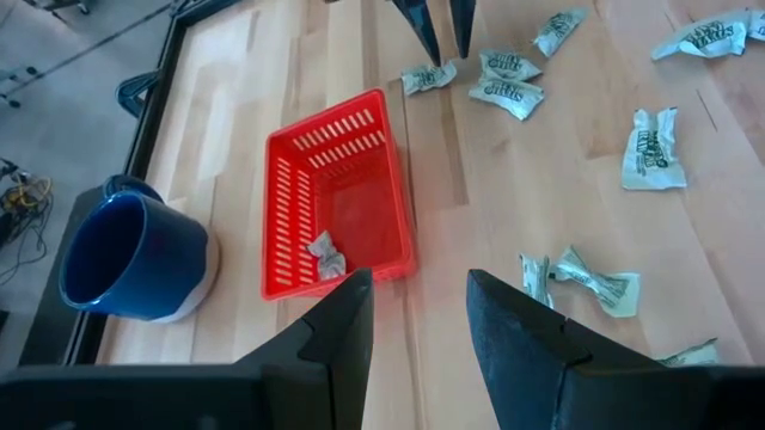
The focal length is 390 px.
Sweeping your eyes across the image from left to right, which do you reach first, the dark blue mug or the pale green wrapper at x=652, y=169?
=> The dark blue mug.
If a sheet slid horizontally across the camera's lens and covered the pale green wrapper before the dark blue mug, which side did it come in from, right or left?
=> Right.
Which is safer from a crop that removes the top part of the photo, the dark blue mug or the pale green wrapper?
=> The dark blue mug.
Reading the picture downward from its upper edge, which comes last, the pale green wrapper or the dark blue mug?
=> The dark blue mug.
